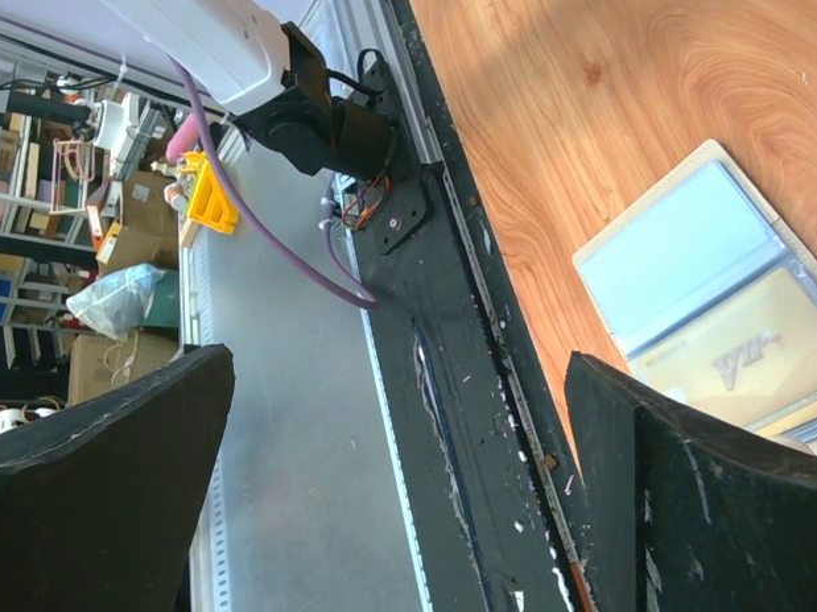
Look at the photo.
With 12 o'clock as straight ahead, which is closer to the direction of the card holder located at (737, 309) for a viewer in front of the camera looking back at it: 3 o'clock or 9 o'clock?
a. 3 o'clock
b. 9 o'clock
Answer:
b
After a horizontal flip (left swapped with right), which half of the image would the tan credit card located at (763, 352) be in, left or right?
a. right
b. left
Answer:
b
